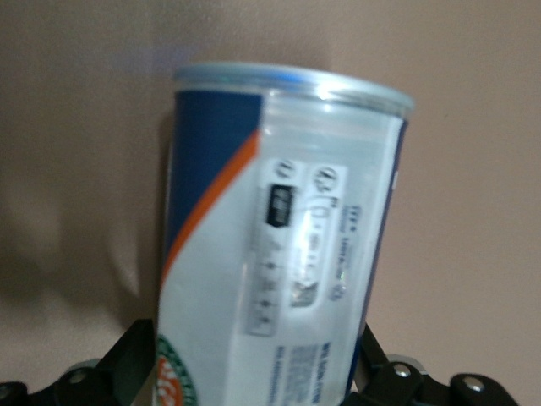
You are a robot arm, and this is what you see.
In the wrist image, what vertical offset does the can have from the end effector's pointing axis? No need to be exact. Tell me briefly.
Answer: Go 8 centimetres up.
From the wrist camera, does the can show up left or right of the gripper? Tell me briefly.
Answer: Right.
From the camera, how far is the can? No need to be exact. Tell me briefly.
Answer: The camera is 8 centimetres from the can.
